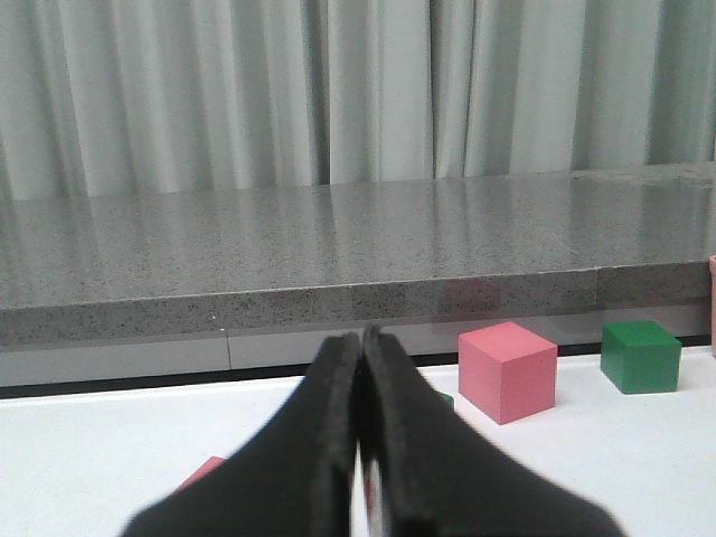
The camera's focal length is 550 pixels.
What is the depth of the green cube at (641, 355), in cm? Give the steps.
Real size: about 6.7 cm
Edge pixels: (641, 321), (641, 393)
Apparent size = 393 - 321 = 72 px
Distance from the camera = focal length * real size / apparent size = 550 * 6.7 / 72 = 51.2 cm
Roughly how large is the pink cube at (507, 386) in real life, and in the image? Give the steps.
Real size: about 9.1 cm
Edge pixels: (507, 322), (507, 422)
Apparent size = 422 - 322 = 100 px
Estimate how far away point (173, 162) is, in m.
1.122
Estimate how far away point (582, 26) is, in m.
1.083
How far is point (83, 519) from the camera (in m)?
0.391
